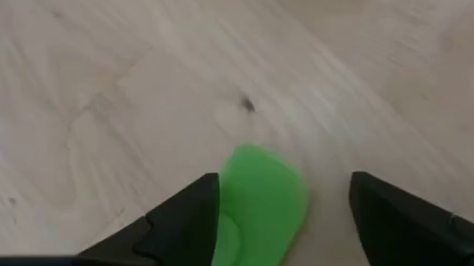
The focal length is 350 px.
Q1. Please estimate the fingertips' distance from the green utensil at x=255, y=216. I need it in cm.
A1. 1.4 cm

